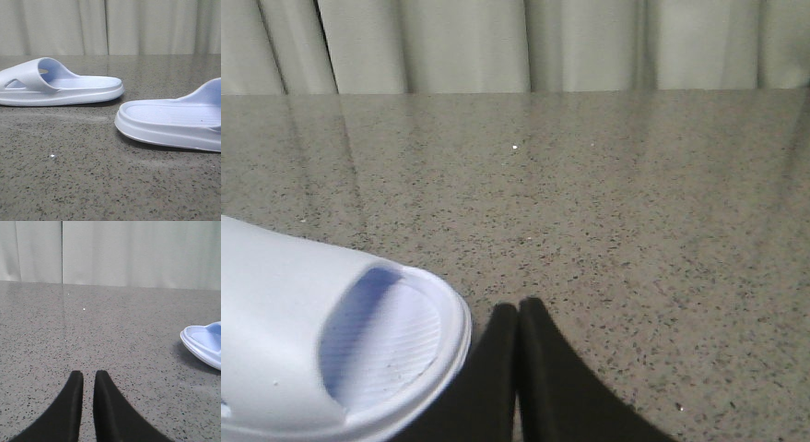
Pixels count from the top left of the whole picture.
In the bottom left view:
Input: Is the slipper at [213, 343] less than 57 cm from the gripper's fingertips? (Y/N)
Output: Y
